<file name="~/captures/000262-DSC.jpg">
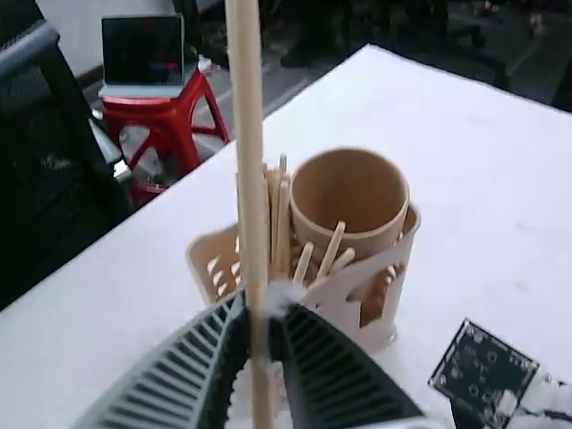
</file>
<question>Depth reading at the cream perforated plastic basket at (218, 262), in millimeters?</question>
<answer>305mm</answer>
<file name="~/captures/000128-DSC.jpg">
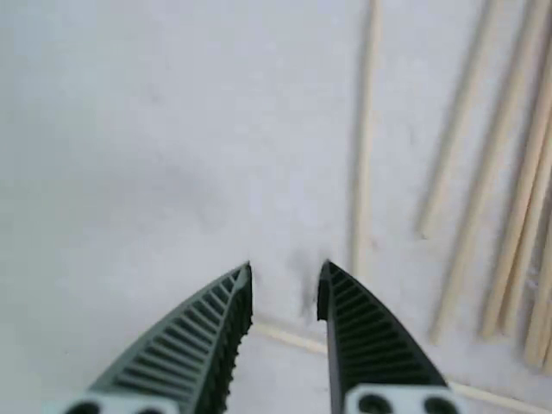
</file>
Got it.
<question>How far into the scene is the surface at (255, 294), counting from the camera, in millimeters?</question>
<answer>202mm</answer>
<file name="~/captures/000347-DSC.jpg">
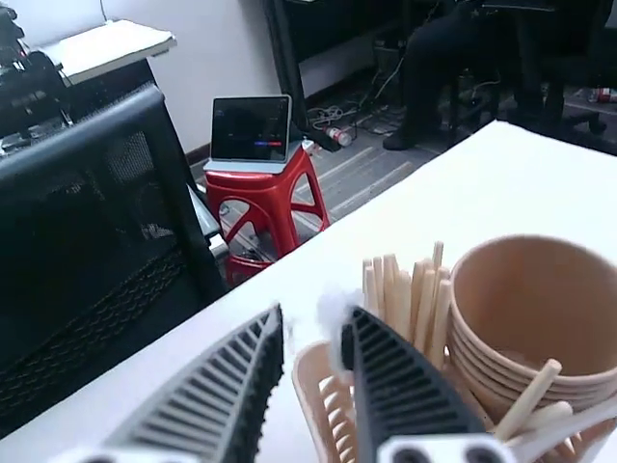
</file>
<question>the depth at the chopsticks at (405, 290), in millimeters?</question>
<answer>195mm</answer>
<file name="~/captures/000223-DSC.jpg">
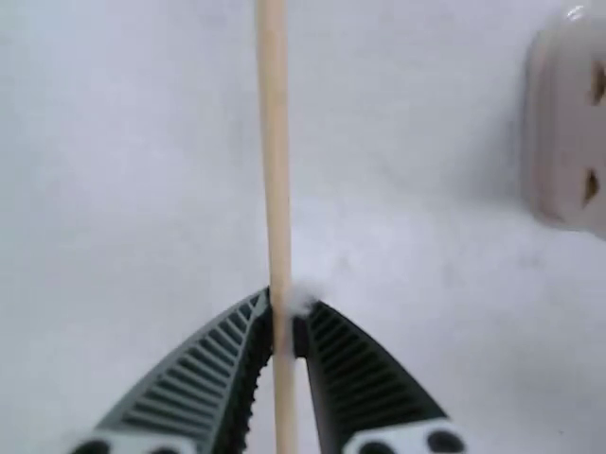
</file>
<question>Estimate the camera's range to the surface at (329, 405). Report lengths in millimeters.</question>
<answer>91mm</answer>
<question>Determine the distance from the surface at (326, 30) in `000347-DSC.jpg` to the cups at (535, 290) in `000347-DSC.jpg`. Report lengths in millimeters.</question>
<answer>2107mm</answer>
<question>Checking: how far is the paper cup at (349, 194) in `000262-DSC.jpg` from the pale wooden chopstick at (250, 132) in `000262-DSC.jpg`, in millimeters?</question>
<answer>217mm</answer>
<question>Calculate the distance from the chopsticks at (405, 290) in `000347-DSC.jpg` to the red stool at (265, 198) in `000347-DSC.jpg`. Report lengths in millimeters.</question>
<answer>1054mm</answer>
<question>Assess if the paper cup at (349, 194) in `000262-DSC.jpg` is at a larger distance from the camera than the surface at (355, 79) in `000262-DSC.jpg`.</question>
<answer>no</answer>
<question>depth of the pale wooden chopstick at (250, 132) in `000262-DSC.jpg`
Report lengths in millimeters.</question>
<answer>112mm</answer>
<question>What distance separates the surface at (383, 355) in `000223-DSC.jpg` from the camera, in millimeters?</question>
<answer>102mm</answer>
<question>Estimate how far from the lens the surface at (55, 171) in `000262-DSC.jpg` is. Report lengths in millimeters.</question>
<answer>648mm</answer>
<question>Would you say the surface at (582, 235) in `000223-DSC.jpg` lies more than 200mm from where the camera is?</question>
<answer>no</answer>
